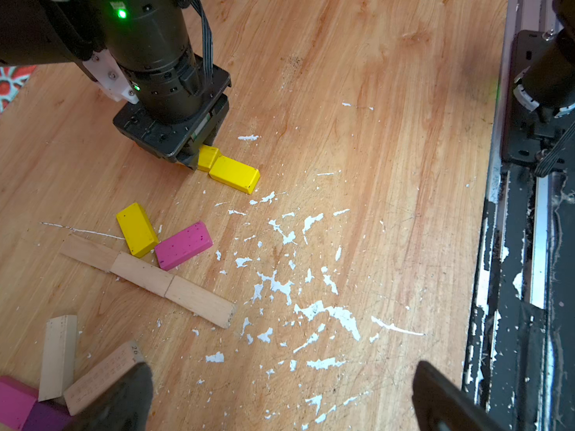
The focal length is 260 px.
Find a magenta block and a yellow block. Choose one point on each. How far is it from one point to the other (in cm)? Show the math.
Magenta block: at (189, 243), depth ≈ 30.0 cm
Yellow block: at (132, 218), depth ≈ 32.0 cm
Offset across the image ≈ 8.1 cm
Depth offset = 32.0 − 30.0 = 2.0 cm
Total distance = √(offset across the image² + depth offset²) = √(8.1² + 2.0²) = 8.3 cm
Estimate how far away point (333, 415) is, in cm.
24.5
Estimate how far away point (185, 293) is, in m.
0.282
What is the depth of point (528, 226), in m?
0.285
